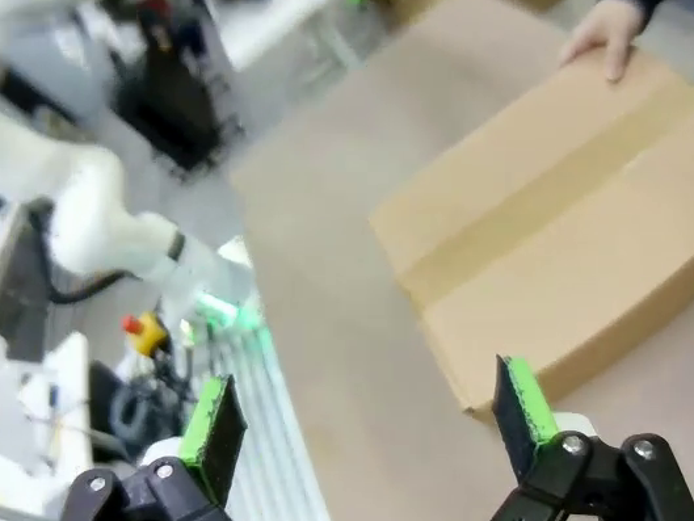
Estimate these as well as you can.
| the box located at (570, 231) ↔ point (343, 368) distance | 11.7 in |
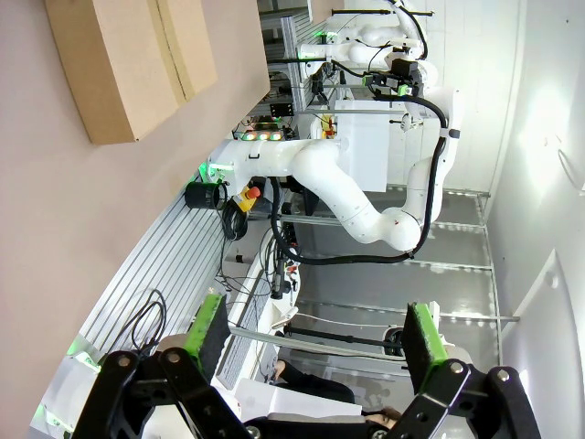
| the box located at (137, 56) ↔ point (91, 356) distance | 22.9 in |
